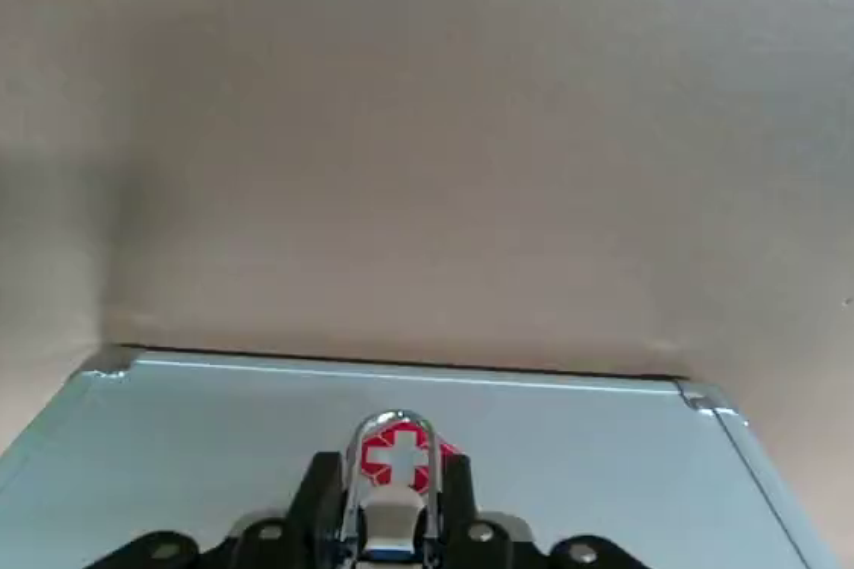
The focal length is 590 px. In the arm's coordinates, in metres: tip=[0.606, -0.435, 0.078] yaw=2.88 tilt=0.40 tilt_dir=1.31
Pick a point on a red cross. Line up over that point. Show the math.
Red cross: at (394, 458)
Going straight down, the gripper lands at: (393, 485)
Error right in the picture ~ -0.001 m
Error up in the picture ~ -0.011 m, after correcting for the viewing angle (in raw pixels, the point is above the landing spot)
Picture right, in the arm's axes = (cos(yaw), sin(yaw)) = (cos(2.88), sin(2.88)) = (-0.966, 0.259)
Picture up, in the arm's axes = (-sin(yaw), cos(yaw)) = (-0.259, -0.966)
Move = error right * picture right + error up * picture up = -0.001 * (-0.966, 0.259) + (-0.011) * (-0.259, -0.966) = (0.004, 0.010) m
Goal = tip + move = (0.606, -0.435) + (0.004, 0.010) = (0.610, -0.425) m
Length of the move = sqrt(0.004**2 + 0.010**2) = 0.011 m
Lined up to begin with (within 0.02 m)? 0.011 < 0.02, so yes
